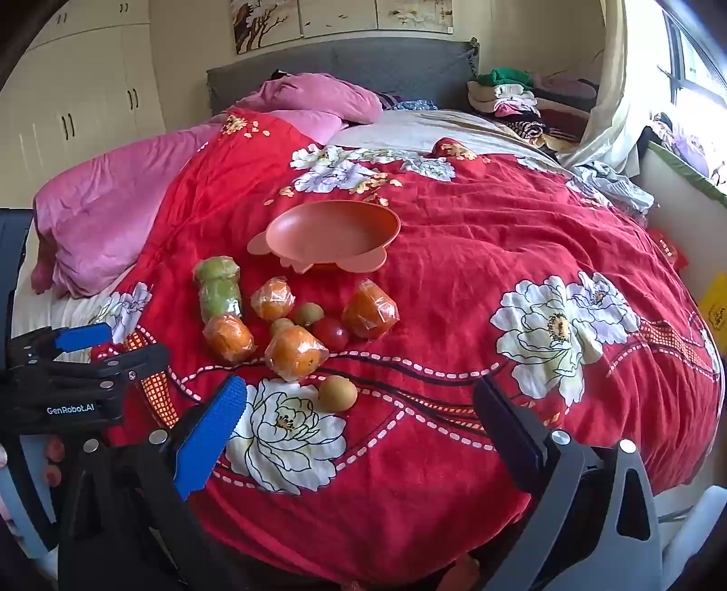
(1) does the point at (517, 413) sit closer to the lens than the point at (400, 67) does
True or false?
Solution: True
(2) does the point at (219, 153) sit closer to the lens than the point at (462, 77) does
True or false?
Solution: True
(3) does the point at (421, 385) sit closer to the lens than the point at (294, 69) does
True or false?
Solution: True
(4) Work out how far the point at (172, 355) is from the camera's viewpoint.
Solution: Approx. 8.2 inches
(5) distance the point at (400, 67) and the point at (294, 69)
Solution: Approx. 30.8 inches
